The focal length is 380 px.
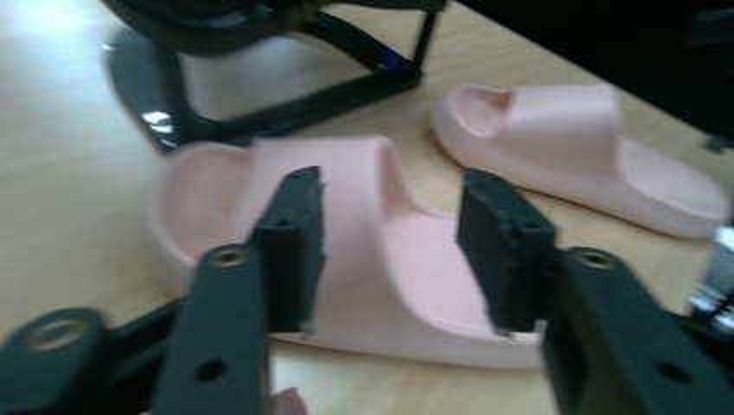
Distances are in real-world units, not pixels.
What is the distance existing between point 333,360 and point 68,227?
171mm

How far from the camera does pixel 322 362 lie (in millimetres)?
192

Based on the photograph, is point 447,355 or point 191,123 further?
point 191,123

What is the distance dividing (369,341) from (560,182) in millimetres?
213

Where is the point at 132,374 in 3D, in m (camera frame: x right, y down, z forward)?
(-0.039, 0.028, 0.062)

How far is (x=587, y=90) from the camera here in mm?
287

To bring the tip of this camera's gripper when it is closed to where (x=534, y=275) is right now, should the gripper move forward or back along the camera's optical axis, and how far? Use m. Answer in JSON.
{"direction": "back", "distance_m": 0.028}

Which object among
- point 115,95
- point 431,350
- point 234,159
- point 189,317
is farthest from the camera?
point 115,95

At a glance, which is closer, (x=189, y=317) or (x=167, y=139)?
(x=189, y=317)

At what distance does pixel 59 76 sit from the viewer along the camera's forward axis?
0.987 feet

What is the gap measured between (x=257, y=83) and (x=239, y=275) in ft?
1.026

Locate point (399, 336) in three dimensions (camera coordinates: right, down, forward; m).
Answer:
(0.015, 0.062, 0.182)

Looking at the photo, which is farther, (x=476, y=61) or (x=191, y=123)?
(x=476, y=61)

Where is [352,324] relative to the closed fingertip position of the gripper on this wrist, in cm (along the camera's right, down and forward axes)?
(-1.2, 6.0, 7.2)

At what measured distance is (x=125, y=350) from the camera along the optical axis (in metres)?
0.065

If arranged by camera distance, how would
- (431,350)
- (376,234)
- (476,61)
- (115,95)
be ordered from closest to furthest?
(376,234), (431,350), (115,95), (476,61)

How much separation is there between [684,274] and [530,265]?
11.68 inches

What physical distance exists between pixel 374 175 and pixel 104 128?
0.735ft

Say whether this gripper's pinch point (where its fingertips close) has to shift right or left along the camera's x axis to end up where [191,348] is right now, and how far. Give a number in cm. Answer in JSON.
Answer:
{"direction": "left", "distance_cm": 3.0}

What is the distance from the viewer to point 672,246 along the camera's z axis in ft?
1.002

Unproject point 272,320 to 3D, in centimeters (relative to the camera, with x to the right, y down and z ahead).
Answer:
(-2.1, 2.6, 8.5)

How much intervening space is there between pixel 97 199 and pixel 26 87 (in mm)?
139

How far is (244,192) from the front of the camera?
0.620 feet

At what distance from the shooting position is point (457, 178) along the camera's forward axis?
310 millimetres

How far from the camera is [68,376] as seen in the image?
0.168ft

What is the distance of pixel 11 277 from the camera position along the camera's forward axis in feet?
0.625

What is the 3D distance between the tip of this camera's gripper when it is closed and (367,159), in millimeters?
73
